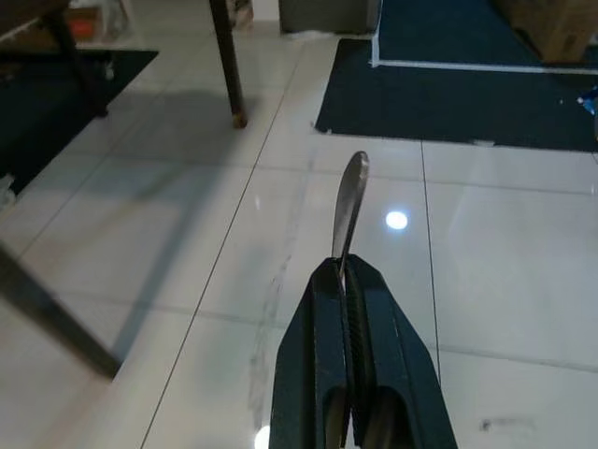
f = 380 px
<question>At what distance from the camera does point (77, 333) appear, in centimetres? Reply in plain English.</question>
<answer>That's 66.2 centimeters.</answer>
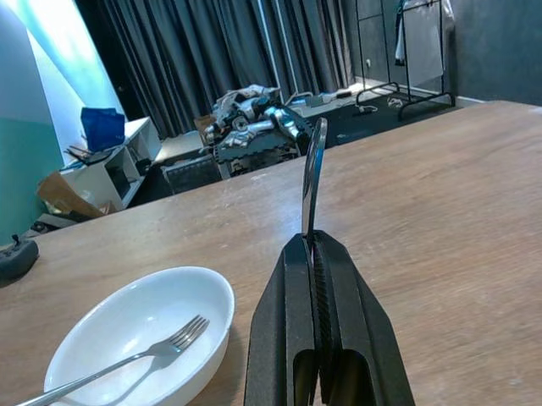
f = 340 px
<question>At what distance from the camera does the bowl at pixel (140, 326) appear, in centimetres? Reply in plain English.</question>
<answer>That's 32.6 centimeters.</answer>
